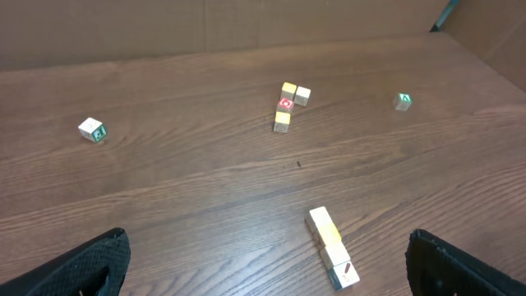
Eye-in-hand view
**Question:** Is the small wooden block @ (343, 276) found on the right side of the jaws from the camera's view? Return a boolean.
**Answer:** True

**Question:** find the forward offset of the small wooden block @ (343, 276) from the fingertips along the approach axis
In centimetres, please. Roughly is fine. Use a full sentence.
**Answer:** Moving straight along its axis, the tool tip reaches the level of the small wooden block @ (343, 276) after 19 cm.

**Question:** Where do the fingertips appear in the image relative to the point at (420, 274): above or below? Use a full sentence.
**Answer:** In the image, the fingertips are above the point at (420, 274).

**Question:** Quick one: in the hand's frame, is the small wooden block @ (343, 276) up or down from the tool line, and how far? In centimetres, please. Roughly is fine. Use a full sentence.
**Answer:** Measured in the wrist cam image, the small wooden block @ (343, 276)'s vertical distance from the end effector's aim line is 27 cm down.

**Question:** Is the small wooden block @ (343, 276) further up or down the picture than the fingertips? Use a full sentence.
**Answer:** In the picture, the small wooden block @ (343, 276) appears further down.

